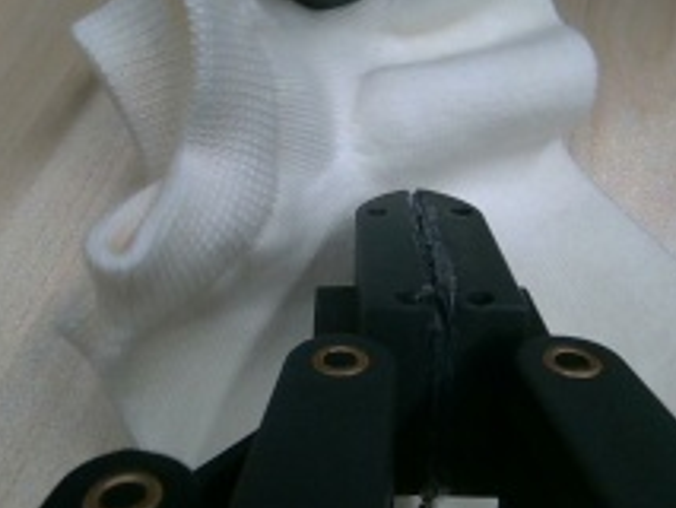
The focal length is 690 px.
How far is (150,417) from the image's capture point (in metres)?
0.09

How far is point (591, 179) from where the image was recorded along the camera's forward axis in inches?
4.74

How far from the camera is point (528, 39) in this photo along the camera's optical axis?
10.5 centimetres

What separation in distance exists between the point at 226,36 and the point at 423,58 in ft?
0.11

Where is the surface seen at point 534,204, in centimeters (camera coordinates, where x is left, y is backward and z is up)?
(-3.2, -11.2, 0.8)

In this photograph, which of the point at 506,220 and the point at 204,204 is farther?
the point at 506,220

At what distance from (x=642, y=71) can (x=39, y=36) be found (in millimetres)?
119

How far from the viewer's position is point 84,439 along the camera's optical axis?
4.04 inches

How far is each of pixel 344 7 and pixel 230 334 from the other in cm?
4.8

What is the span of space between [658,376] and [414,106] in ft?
0.17

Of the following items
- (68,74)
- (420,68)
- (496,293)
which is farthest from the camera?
(68,74)

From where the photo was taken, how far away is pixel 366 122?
0.326ft

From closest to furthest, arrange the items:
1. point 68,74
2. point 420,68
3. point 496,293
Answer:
point 496,293
point 420,68
point 68,74

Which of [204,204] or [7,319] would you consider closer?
[204,204]

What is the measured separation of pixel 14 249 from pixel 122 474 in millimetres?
67

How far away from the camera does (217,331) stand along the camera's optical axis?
0.09 m

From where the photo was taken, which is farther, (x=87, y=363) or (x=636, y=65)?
(x=636, y=65)

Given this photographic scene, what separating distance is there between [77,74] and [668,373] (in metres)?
0.11

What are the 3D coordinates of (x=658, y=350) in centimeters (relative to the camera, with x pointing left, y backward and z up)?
(-4.8, -10.3, -1.4)

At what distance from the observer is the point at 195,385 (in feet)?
0.31

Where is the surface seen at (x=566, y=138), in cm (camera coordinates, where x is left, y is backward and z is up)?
(-4.2, -12.3, 2.1)

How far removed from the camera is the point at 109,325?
0.10 m

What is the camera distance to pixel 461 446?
77 millimetres
